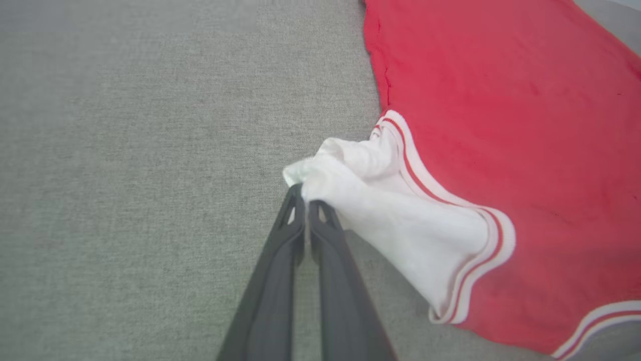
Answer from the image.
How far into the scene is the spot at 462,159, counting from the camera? Close to 16.3cm.
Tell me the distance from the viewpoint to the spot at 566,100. I'd estimate 19.2cm.
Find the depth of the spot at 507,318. It's about 12.5cm away.
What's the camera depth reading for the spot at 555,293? Roughly 12.8cm from the viewpoint.
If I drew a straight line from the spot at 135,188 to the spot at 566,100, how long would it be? Around 32.6cm.
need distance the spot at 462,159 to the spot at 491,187 Looks like 2.5cm.
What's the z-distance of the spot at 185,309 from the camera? The depth is 12.3cm.
